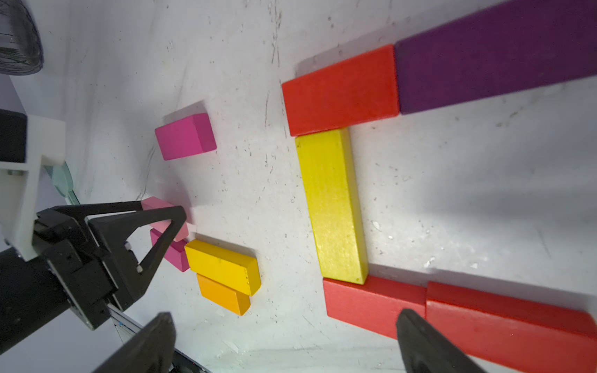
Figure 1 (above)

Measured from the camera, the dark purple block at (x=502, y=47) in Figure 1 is 3 inches away.
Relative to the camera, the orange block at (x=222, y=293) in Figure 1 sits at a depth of 9 inches.
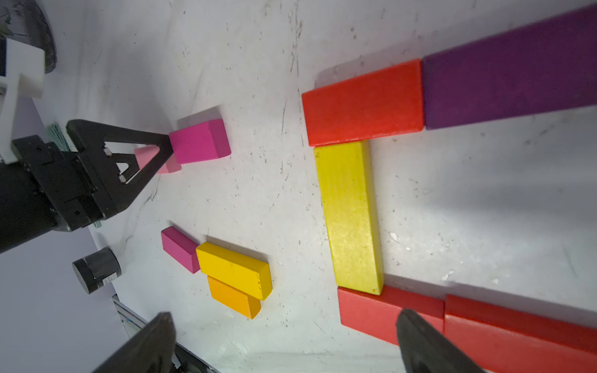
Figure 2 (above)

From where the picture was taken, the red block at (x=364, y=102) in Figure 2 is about 5 inches away.
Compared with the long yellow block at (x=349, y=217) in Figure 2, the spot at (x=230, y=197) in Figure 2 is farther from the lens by 3 inches.
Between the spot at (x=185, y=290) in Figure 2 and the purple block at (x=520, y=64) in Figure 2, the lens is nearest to the purple block at (x=520, y=64) in Figure 2.
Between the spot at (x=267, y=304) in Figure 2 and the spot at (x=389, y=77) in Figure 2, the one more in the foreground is the spot at (x=389, y=77) in Figure 2.
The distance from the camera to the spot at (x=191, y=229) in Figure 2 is 11 inches.
